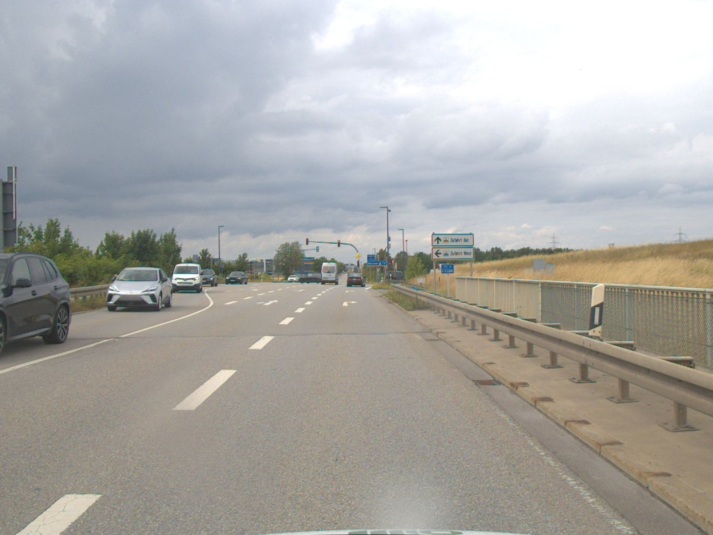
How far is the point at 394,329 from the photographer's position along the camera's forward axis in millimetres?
19179

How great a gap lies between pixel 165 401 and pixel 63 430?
5.58ft

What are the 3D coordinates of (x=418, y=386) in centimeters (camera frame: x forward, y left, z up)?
(957, -83, -151)

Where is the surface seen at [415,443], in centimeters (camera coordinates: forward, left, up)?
(641, -52, -149)

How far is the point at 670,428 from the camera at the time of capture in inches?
251

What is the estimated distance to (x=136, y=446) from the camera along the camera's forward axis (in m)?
6.16

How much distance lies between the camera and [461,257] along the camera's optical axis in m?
29.0

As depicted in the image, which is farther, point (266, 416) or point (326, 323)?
point (326, 323)

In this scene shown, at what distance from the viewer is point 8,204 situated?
3161cm

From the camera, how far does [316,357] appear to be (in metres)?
12.7

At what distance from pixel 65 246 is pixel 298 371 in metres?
43.9

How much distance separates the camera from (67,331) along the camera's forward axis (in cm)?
1493

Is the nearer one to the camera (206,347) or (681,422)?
(681,422)

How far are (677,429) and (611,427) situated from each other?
56cm

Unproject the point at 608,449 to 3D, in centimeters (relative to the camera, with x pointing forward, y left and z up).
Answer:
(592, -208, -143)

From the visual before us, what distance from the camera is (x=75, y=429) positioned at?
690 cm

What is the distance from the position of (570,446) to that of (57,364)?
28.6 ft

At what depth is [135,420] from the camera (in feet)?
24.2

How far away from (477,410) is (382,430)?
1.50m

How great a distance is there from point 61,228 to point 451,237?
107ft

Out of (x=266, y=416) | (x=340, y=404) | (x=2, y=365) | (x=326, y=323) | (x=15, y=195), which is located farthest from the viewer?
(x=15, y=195)

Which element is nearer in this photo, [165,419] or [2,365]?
[165,419]

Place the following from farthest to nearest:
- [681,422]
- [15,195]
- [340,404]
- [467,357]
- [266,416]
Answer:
[15,195]
[467,357]
[340,404]
[266,416]
[681,422]
